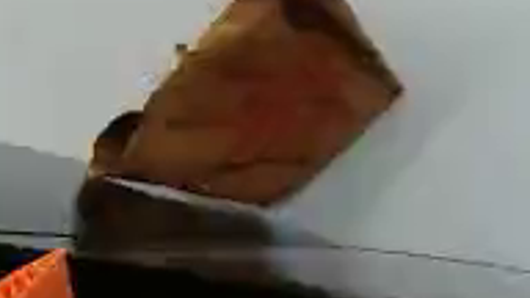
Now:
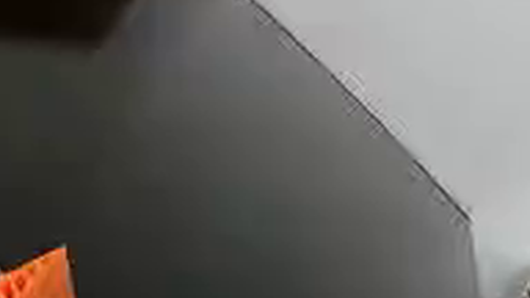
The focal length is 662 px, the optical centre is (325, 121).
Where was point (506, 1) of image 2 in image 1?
out of view
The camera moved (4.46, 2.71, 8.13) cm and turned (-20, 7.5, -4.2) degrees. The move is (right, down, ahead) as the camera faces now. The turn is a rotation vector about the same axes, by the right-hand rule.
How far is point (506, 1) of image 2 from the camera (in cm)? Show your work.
Same point in image 1: out of view, so can't triangulate
Estimated depth ≈ 87.5 cm
